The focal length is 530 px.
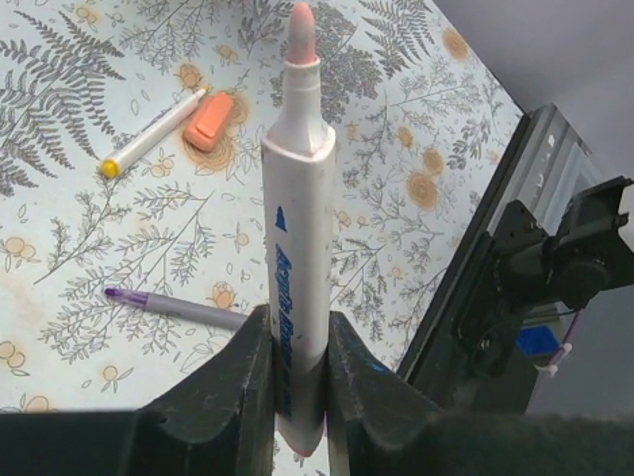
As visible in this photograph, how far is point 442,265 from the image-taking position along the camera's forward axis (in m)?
0.50

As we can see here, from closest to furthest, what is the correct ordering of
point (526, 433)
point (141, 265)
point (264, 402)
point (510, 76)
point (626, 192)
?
point (526, 433), point (264, 402), point (141, 265), point (626, 192), point (510, 76)

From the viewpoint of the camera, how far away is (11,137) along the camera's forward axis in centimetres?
32.2

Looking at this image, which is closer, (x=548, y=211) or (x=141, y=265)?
(x=141, y=265)

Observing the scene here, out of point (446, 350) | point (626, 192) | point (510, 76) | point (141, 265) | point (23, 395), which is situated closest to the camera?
point (23, 395)

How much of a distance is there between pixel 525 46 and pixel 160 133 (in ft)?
1.63

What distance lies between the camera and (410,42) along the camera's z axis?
0.58m

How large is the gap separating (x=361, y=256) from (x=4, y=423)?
422 mm

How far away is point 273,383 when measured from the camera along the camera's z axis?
0.386ft

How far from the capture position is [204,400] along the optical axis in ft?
0.26

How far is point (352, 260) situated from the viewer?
17.46 inches

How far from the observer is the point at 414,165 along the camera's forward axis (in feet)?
1.71

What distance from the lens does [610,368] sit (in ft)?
2.01

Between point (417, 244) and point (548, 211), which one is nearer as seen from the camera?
point (417, 244)

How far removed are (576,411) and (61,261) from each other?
51.9 cm

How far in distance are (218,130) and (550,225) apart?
42.7 cm

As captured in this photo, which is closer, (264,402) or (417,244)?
(264,402)

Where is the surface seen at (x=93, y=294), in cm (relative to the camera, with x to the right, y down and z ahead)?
(-13.7, 3.5, 32.2)

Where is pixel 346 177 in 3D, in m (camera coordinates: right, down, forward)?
(0.026, -0.052, 0.468)

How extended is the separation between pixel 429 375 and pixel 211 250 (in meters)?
0.22

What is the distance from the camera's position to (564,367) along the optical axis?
1.852ft

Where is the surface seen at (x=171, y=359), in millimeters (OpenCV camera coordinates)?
(-94, 78, 336)

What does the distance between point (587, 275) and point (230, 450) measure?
0.44 metres
